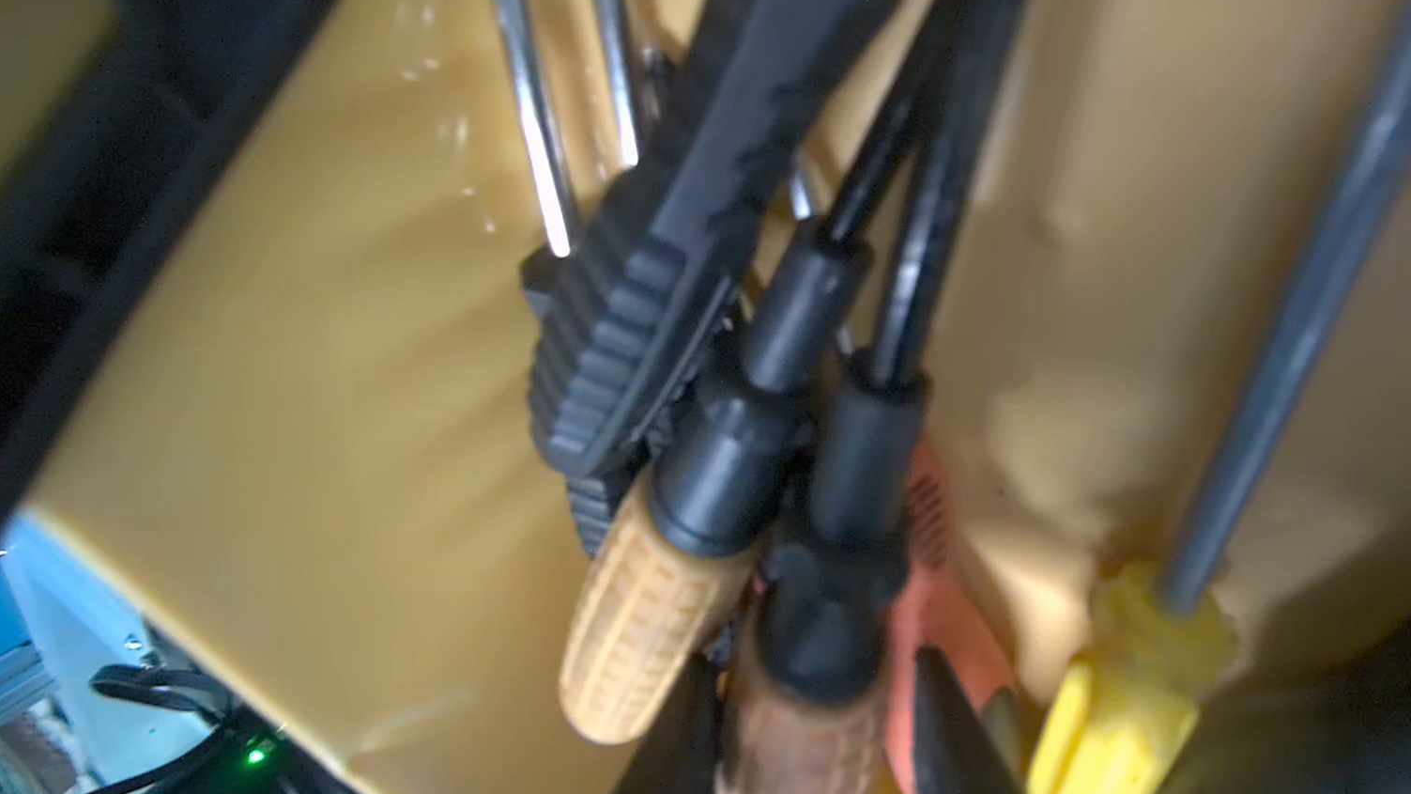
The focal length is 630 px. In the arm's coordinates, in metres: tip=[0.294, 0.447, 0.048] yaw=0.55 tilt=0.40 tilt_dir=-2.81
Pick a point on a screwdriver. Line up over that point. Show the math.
Screwdriver: at (800, 785)
Where the gripper would land: (793, 719)
Offset right in the image ≈ 0.005 m
Offset up in the image ≈ 0.005 m (measured parallel to the ground, though from here the point appears below the landing spot)
Image right, in the arm's axes = (cos(yaw), sin(yaw)) = (cos(0.55), sin(0.55)) = (0.853, 0.523)
Image up, in the arm's axes = (-sin(yaw), cos(yaw)) = (-0.523, 0.853)
Move = offset right × image right + offset up × image up = 0.005 × (0.853, 0.523) + 0.005 × (-0.523, 0.853) = (0.002, 0.007) m
New position = tip + move = (0.294, 0.447) + (0.002, 0.007) = (0.296, 0.454) m
Distance to move = √(0.002² + 0.007²) = 0.007 m
Already lined up (within 0.02 m)? 0.007 < 0.02, so yes
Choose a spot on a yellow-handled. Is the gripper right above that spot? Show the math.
Yellow-handled: at (1112, 745)
Where the gripper would land: (793, 719)
Offset right in the image ≈ 0.044 m
Offset up in the image ≈ 0.000 m
Image right, in the arm's axes = (cos(yaw), sin(yaw)) = (cos(0.55), sin(0.55)) = (0.853, 0.523)
Image up, in the arm's axes = (-sin(yaw), cos(yaw)) = (-0.523, 0.853)
Move = offset right × image right + offset up × image up = 0.044 × (0.853, 0.523) + 0.000 × (-0.523, 0.853) = (0.038, 0.023) m
New position = tip + move = (0.294, 0.447) + (0.038, 0.023) = (0.332, 0.470) m
Distance to move = √(0.038² + 0.023²) = 0.044 m
Lined up (within 0.02 m)? 0.044 ≥ 0.02, so no
